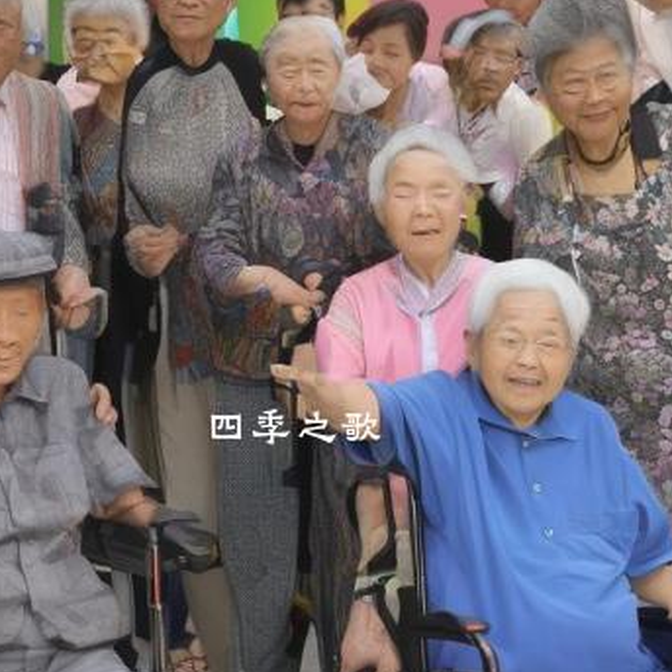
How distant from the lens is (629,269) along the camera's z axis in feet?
15.1

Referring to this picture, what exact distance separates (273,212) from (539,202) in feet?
2.06

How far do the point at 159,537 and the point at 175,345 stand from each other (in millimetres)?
1805

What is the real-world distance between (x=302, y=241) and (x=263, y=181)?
17 cm

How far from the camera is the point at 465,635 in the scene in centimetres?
342

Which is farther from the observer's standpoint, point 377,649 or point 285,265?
point 285,265

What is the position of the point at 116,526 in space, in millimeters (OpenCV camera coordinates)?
(-372, 322, 4018)

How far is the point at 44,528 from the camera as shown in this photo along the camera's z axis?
3.88 m

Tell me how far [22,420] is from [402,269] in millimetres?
949

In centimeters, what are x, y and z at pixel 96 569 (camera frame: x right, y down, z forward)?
(-42, 41, 413)

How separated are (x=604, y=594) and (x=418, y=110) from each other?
10.0 ft

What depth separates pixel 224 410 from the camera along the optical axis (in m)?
5.27

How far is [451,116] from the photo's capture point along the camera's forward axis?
256 inches

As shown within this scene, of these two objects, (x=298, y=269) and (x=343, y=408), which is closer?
(x=343, y=408)

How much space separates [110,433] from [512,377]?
75cm

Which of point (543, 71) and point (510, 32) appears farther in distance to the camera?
point (510, 32)

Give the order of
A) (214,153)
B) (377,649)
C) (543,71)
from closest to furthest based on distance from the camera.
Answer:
(377,649) < (543,71) < (214,153)

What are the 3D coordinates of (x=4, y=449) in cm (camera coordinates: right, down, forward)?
(-55, 19, 393)

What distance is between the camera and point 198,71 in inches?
221

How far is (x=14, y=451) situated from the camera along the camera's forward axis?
3933 millimetres

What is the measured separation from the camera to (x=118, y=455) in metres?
4.04

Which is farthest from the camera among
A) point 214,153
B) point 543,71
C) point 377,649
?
point 214,153

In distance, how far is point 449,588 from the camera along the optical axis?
3665 mm
